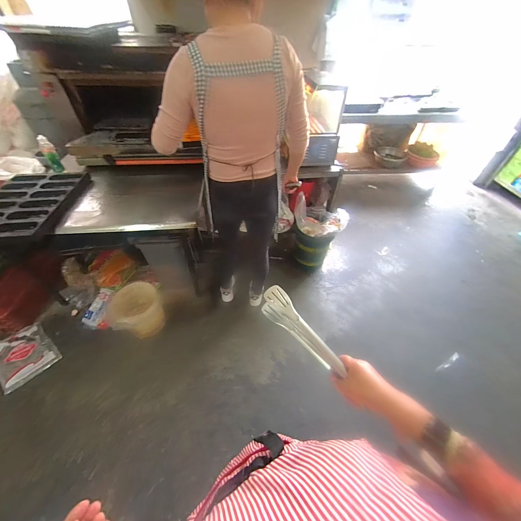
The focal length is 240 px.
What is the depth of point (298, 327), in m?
0.500
